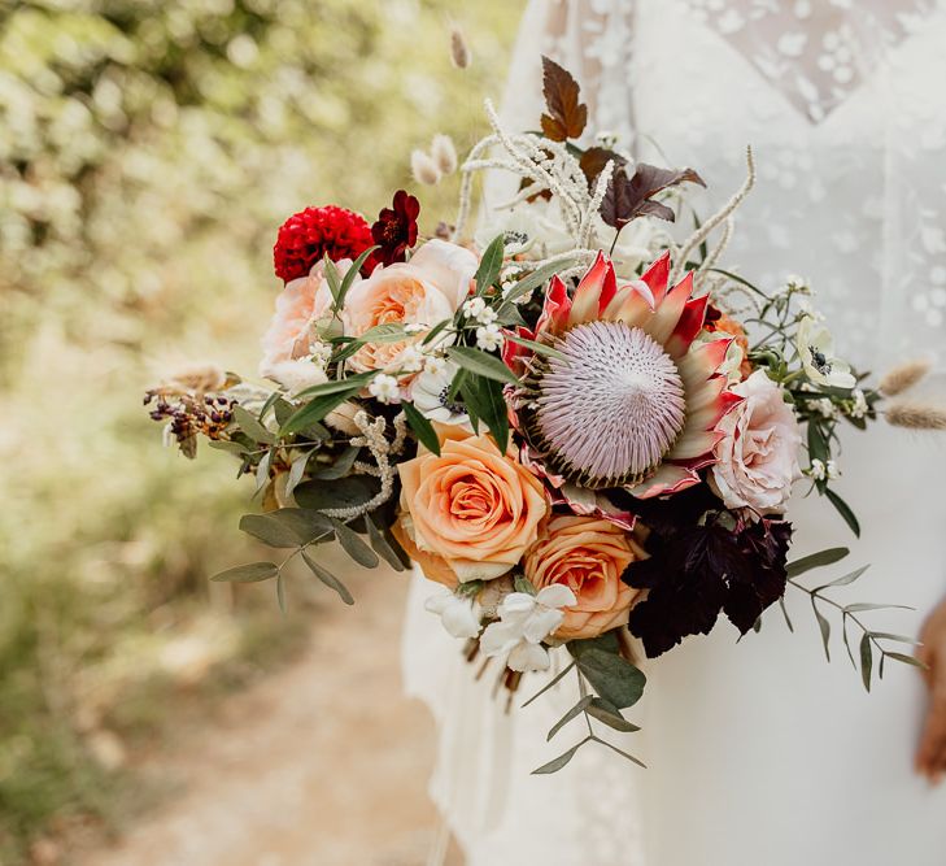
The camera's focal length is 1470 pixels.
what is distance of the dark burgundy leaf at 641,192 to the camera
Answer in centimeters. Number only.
88.4
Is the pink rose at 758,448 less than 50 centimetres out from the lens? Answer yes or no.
No
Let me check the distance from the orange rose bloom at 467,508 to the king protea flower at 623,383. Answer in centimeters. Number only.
11.5
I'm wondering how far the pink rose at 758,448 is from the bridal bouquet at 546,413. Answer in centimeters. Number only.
12.7
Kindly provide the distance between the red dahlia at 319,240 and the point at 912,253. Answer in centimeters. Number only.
44.7
